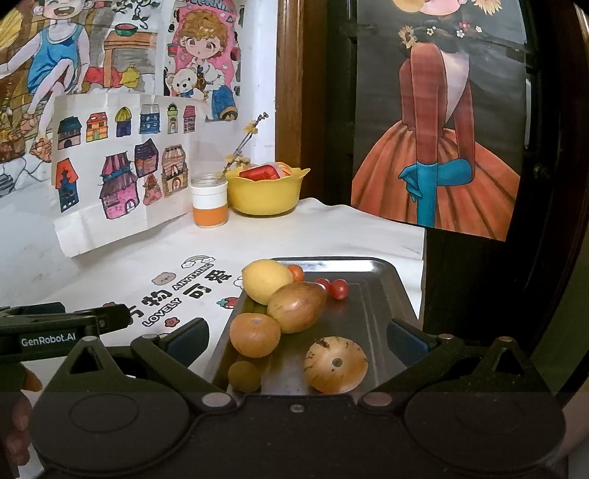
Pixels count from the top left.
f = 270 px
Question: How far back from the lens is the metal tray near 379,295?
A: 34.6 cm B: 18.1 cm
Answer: A

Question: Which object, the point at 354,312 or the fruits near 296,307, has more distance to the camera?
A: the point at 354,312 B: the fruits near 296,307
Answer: A

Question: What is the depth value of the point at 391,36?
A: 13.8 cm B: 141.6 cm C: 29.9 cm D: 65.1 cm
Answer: D

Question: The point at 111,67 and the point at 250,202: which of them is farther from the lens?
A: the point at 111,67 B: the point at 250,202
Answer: B

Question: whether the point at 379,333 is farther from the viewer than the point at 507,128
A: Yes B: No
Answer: B

